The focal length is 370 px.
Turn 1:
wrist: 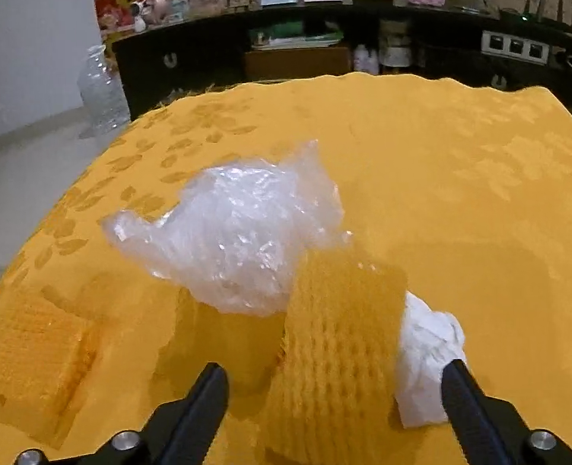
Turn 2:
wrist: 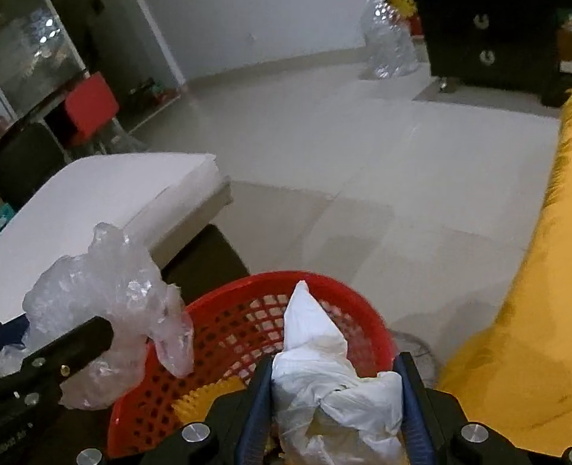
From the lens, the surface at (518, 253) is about 64.4 centimeters away.
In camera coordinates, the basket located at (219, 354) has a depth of 30.2 centimeters.
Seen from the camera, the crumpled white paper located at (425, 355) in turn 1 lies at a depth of 12.7 centimeters.
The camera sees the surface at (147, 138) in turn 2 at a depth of 267.3 centimeters.
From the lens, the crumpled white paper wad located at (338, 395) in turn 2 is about 9.2 centimeters away.
